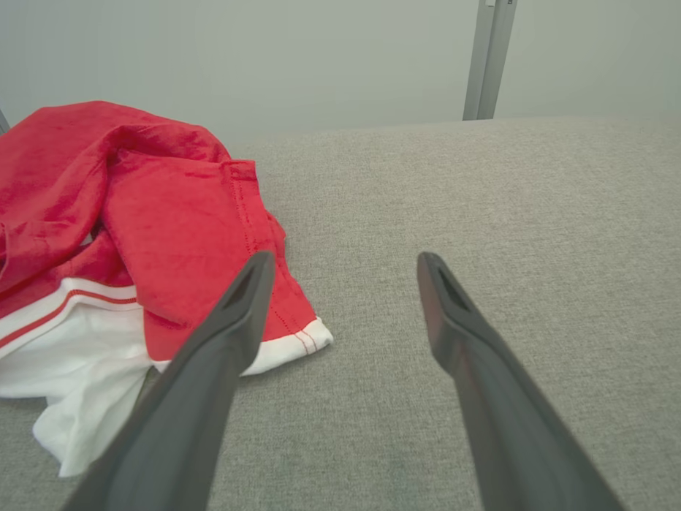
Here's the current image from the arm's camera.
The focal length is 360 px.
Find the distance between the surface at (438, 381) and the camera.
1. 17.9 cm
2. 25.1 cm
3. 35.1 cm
1
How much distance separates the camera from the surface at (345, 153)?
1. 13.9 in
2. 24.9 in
1
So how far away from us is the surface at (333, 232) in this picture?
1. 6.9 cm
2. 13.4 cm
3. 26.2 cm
3
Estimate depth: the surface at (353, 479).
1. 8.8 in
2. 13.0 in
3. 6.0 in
3
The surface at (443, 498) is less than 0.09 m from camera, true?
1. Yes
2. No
2
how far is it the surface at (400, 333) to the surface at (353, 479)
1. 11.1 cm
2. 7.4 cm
2
